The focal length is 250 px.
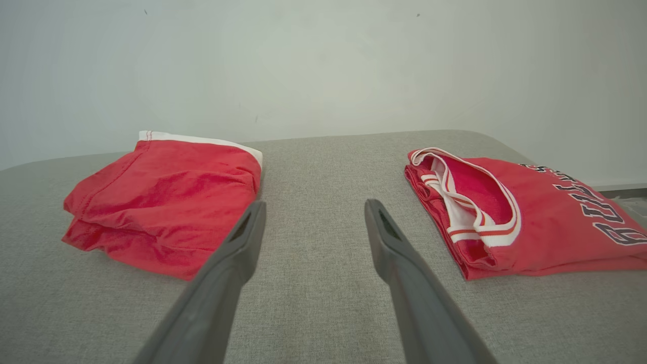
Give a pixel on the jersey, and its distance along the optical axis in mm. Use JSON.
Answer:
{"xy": [530, 213], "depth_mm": 218}

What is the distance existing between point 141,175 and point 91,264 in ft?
0.316

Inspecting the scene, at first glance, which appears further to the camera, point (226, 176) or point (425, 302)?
point (226, 176)

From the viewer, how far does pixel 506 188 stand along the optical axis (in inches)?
9.67

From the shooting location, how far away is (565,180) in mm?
271

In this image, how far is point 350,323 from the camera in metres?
0.182

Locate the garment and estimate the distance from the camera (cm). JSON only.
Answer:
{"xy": [162, 201], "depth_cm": 23.4}

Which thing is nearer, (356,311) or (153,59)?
(356,311)

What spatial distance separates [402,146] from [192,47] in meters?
0.503

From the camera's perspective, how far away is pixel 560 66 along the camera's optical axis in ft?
1.894

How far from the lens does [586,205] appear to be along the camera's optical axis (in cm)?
22.9

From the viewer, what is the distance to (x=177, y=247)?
198 mm

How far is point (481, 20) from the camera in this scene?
52.4 cm

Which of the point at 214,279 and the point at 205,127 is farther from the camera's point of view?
the point at 205,127

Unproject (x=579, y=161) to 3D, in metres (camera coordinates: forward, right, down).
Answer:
(0.719, 0.773, -0.119)

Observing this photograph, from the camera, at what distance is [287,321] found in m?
0.185

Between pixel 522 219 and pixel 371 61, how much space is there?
49.0cm

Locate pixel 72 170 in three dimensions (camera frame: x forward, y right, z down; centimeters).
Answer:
(38.3, -41.0, -4.9)

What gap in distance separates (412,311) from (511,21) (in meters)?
0.739
